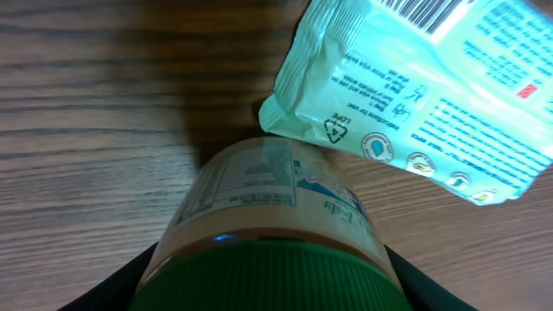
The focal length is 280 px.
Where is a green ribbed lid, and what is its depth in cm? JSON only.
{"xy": [263, 276], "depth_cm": 5.6}
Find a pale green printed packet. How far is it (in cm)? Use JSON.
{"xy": [413, 85], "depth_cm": 9.4}
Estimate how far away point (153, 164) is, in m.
0.116
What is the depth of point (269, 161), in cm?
9.1
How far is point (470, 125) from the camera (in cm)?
10.3
